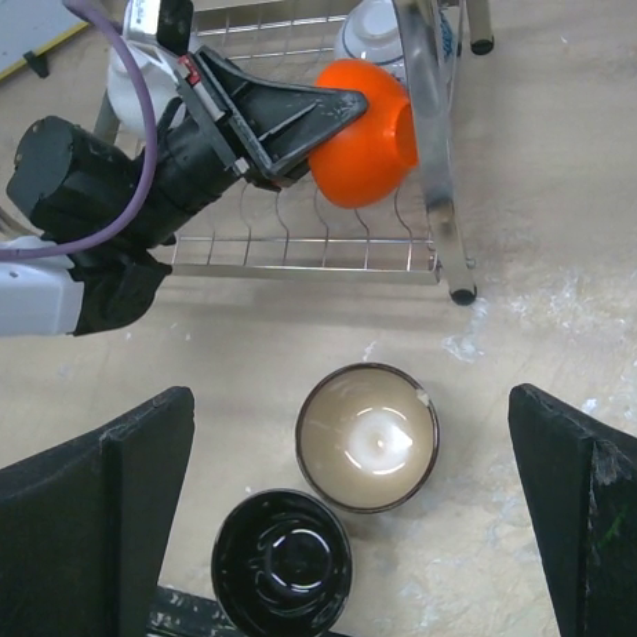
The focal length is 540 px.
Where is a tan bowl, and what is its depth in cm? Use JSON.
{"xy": [368, 437], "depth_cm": 45.7}
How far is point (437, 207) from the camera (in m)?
0.34
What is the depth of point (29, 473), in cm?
8.8
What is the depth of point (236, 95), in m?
0.38
